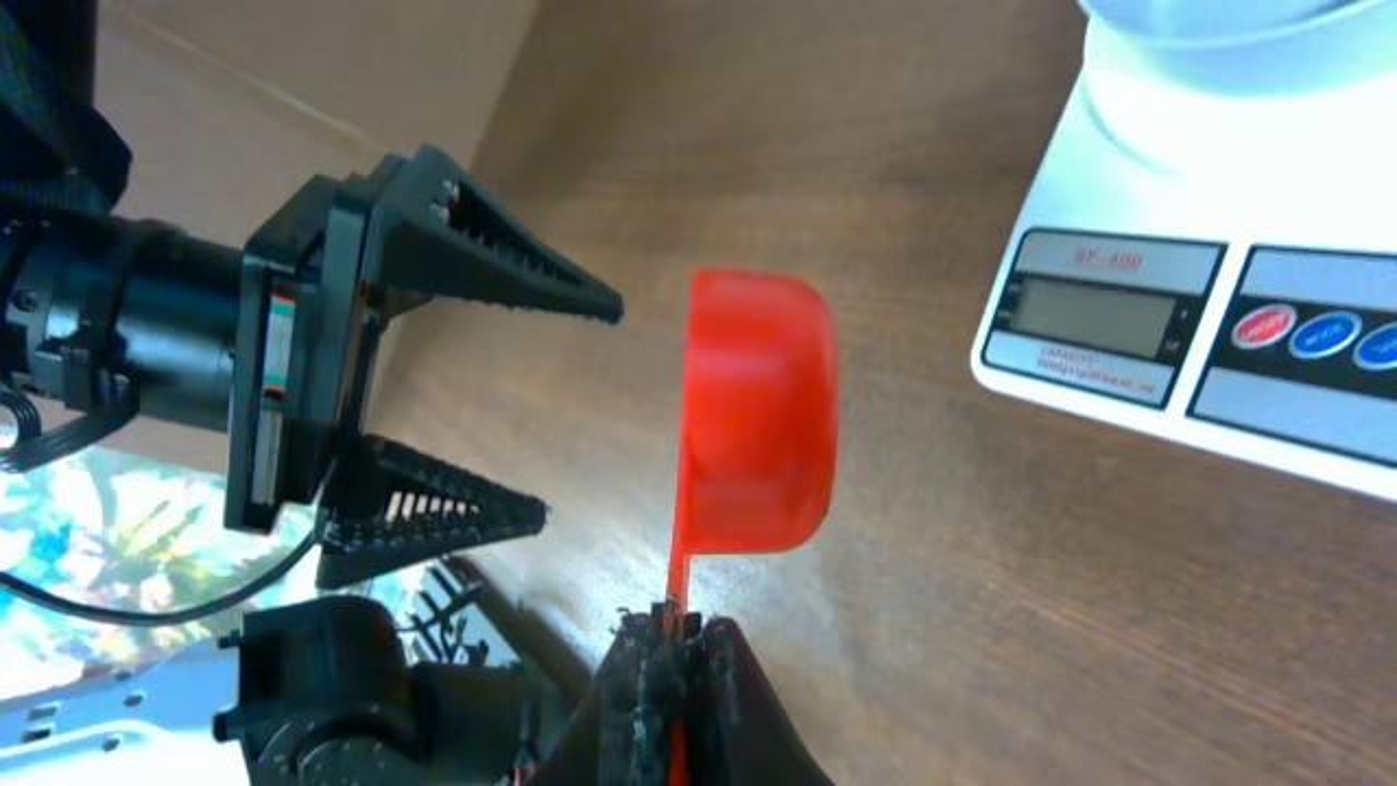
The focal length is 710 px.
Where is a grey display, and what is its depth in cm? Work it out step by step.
Pixel: (1114, 319)
Endpoints: (1021, 304), (1165, 328)
Size in pixels = √((1165 − 1021)² + (328 − 304)²) = 146 px
Actual size ≈ 4.8 cm
Depth = focal length × actual size ÷ size in pixels = 710 × 4.8 ÷ 146 = 23.3 cm
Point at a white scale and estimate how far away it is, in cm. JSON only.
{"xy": [1190, 319], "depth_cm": 22.4}
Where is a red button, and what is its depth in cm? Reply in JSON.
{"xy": [1269, 324], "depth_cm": 20.9}
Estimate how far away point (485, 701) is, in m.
0.369
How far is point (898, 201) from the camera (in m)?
0.353
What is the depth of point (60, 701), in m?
0.281
